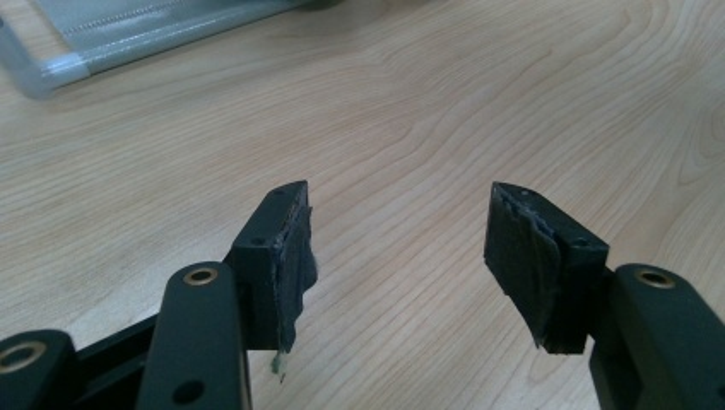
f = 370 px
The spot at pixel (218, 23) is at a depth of 21 cm.
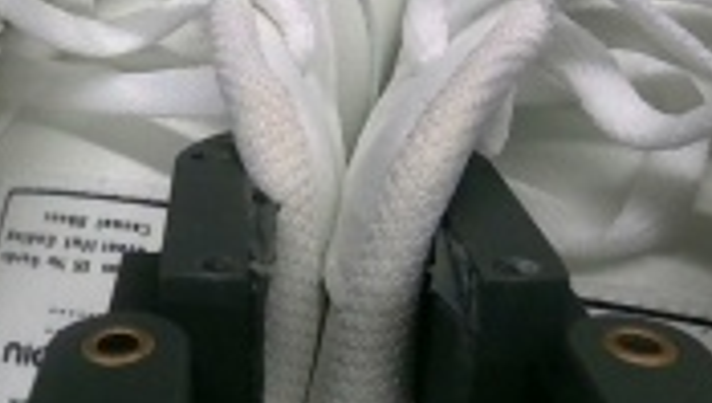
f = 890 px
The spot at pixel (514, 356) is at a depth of 8 cm.
